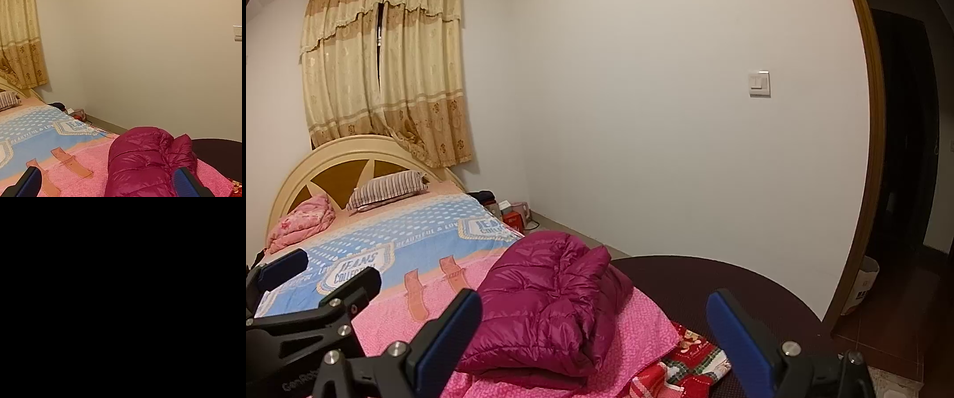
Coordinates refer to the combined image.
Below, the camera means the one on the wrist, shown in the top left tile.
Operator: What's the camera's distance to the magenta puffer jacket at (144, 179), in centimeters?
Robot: 29.8 centimeters
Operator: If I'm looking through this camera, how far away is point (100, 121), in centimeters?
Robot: 225.0 centimeters
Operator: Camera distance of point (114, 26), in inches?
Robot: 64.1 inches
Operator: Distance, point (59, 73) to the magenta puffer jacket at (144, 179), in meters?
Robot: 2.109 meters
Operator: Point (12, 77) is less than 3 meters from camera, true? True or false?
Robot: true
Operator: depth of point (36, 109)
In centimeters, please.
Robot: 131.0 centimeters
